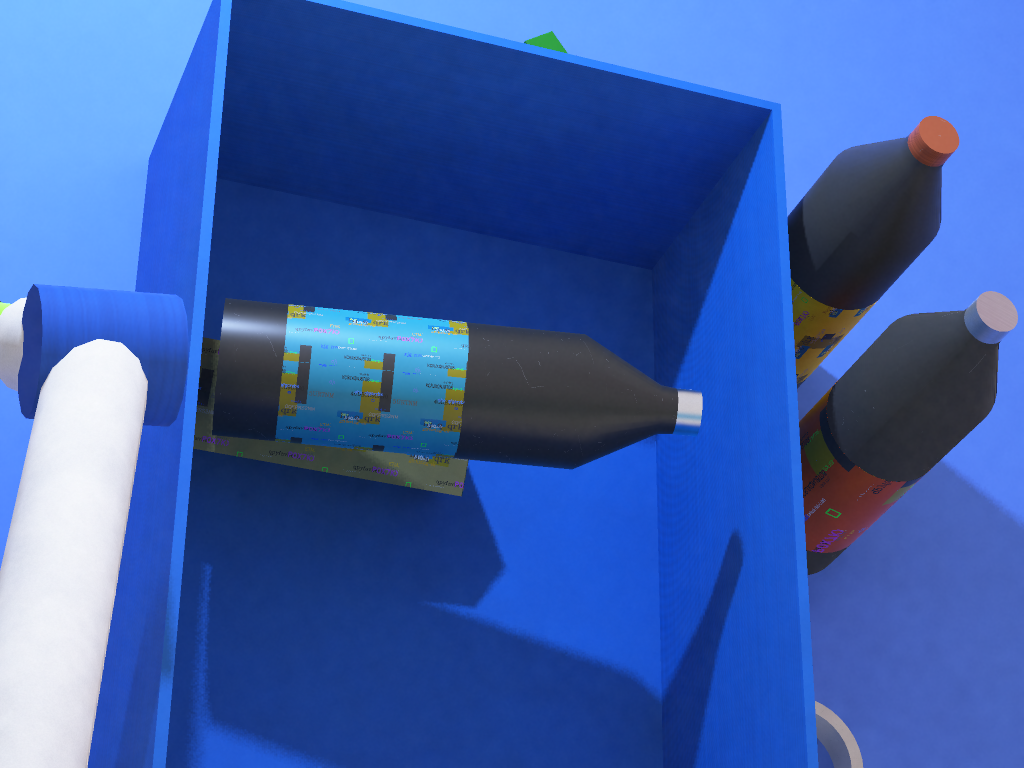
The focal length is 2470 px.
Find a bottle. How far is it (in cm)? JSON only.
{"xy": [862, 233], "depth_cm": 167.6}
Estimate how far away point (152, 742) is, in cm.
134.7
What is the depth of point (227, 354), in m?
1.537
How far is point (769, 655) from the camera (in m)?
1.559
